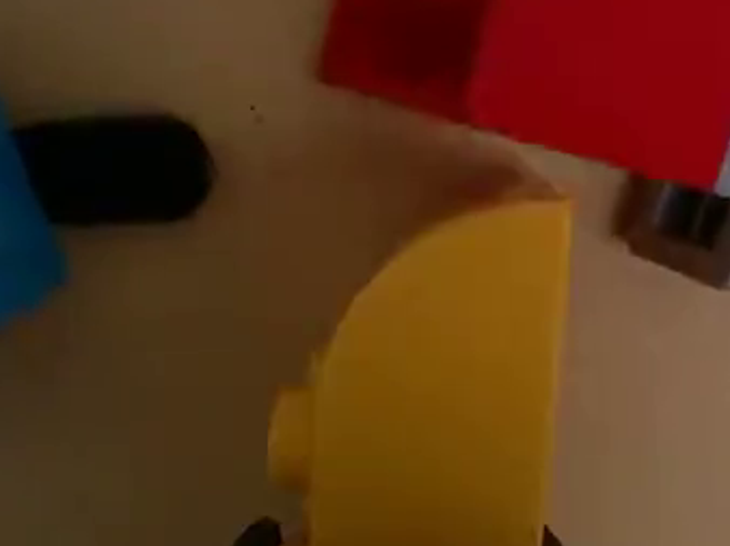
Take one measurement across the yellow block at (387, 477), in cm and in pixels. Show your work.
True span: about 2.4 cm
Edges: (269, 465), (546, 494)
Span in pixels = sqrt((546 - 269)^2 + (494 - 465)^2) = 279 px
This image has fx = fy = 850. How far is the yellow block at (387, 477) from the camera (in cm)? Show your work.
Depth = focal length * true span / span in pixels = 850 * 2.4 / 279 = 7.3 cm
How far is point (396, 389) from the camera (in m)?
0.07
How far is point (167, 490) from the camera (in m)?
0.10
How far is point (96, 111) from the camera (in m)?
0.10
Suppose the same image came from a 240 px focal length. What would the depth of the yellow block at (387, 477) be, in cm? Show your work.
Depth = focal length * true span / span in pixels = 240 * 2.4 / 279 = 2.1 cm
